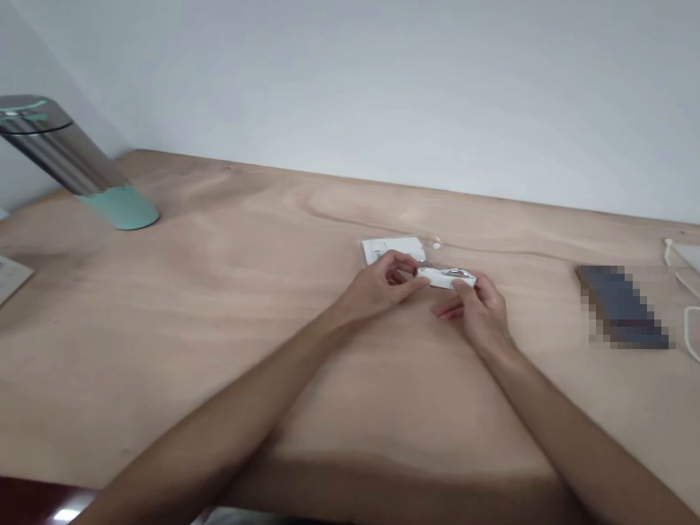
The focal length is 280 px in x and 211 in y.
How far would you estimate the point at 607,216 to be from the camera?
530mm

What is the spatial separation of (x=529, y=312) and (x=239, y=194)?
1.844ft

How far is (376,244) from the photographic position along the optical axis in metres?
0.450

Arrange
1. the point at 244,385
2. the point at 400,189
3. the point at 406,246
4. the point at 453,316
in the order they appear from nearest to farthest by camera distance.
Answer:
1. the point at 244,385
2. the point at 453,316
3. the point at 406,246
4. the point at 400,189

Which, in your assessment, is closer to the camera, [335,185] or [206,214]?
[206,214]

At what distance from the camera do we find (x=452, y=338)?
14.69 inches

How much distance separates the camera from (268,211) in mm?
526

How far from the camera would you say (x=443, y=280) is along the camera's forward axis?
0.361 meters

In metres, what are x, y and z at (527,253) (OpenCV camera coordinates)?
(0.311, -0.020, 0.457)

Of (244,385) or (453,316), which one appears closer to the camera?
(244,385)

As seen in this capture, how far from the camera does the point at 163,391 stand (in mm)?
340

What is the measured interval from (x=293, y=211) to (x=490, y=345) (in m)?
0.418

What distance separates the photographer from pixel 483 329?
0.306m

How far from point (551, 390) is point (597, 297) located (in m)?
0.242

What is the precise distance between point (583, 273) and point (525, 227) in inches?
5.55

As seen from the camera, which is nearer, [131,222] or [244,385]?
[244,385]

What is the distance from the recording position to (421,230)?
487 mm

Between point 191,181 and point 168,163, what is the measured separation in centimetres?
10.7

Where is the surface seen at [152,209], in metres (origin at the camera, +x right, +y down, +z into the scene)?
(-0.312, -0.116, 0.493)

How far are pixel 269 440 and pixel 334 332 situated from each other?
0.428 ft

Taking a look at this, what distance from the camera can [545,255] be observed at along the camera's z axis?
17.82 inches

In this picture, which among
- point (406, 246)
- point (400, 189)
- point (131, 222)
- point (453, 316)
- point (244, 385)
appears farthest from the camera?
point (400, 189)

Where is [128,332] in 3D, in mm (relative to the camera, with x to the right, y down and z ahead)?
(-250, 104, 377)
